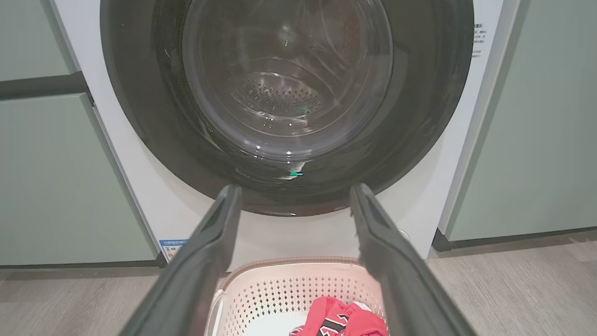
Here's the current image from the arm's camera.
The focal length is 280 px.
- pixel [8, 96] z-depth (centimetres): 42
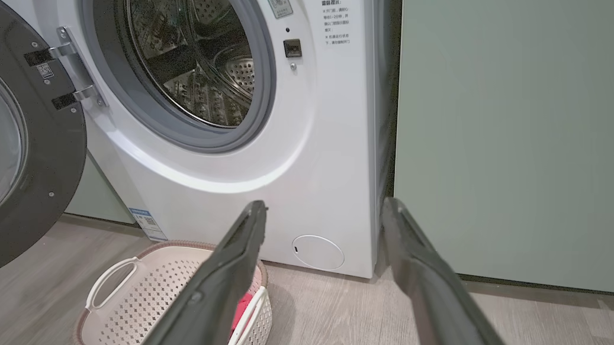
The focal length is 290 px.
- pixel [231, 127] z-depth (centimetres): 58
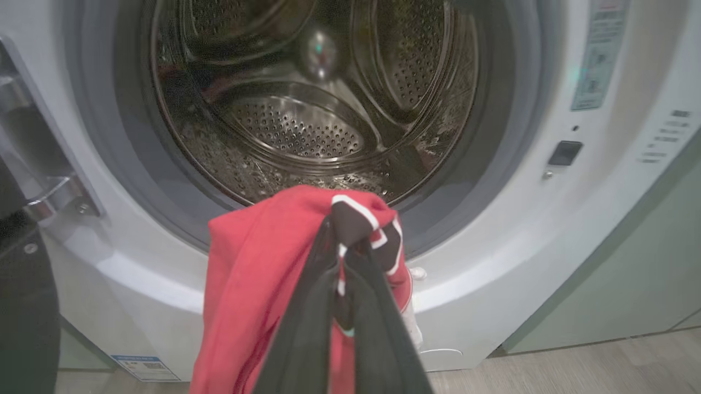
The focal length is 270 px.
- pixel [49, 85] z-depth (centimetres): 16
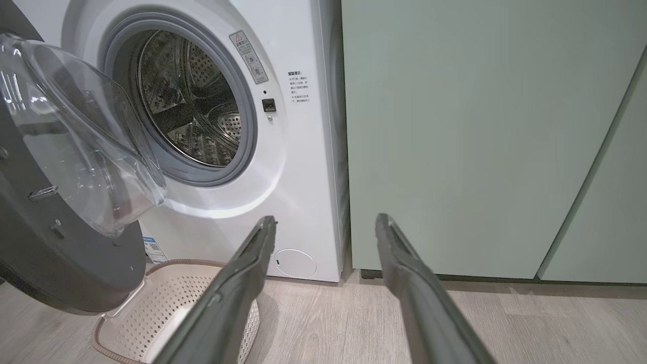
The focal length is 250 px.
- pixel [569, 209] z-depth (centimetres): 45
